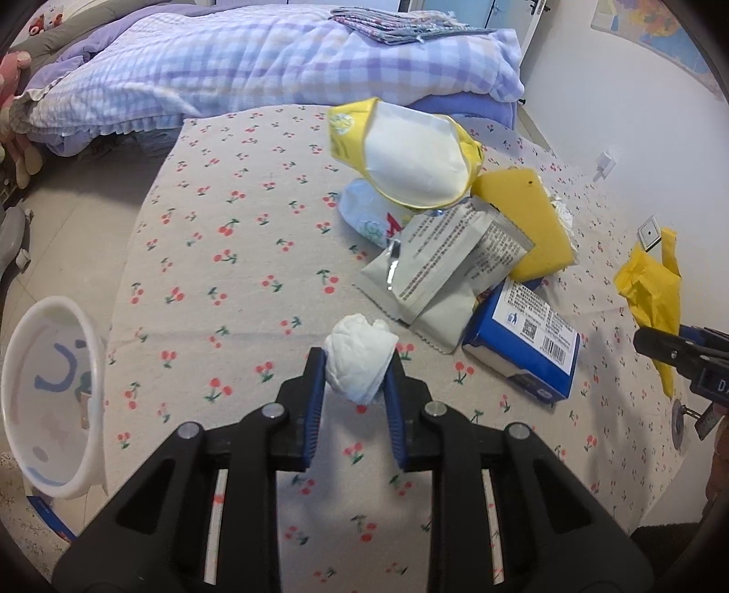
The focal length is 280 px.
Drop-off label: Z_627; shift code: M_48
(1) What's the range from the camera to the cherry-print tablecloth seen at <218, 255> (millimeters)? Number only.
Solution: 185
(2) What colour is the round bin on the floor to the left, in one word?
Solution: White
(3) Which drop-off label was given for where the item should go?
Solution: Z_627
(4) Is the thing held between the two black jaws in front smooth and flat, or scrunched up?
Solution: Scrunched up
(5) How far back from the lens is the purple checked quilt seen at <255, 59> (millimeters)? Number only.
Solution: 310
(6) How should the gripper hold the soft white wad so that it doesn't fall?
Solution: Gently but firmly, from both sides
